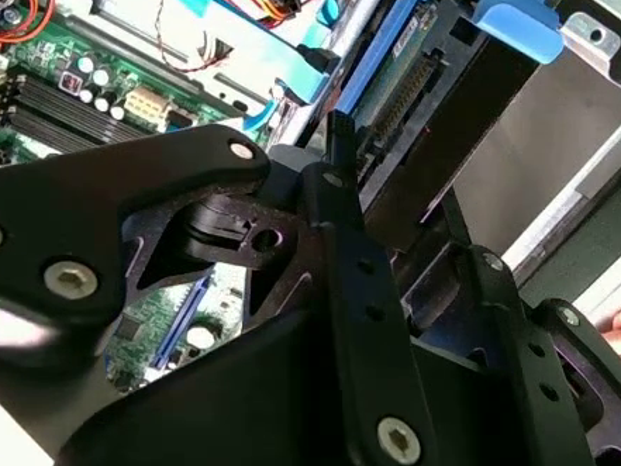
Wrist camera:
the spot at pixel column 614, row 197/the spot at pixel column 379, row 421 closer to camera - the spot at pixel column 379, row 421
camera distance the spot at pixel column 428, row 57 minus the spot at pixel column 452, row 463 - 51 millimetres
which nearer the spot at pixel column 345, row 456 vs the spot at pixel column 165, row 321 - the spot at pixel column 345, row 456
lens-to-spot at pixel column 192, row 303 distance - 385 millimetres
